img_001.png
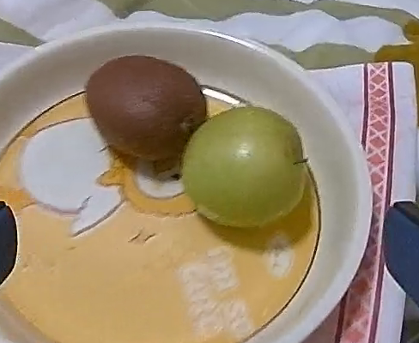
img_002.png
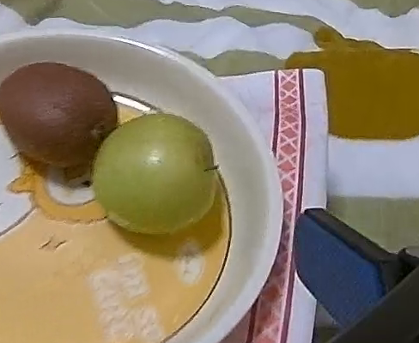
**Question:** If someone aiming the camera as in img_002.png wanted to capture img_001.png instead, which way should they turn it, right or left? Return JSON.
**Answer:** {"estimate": "left"}

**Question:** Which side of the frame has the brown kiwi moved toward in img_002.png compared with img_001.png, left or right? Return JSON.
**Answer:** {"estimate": "left"}

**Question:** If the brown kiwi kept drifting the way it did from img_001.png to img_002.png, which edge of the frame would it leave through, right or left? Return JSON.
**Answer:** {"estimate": "left"}

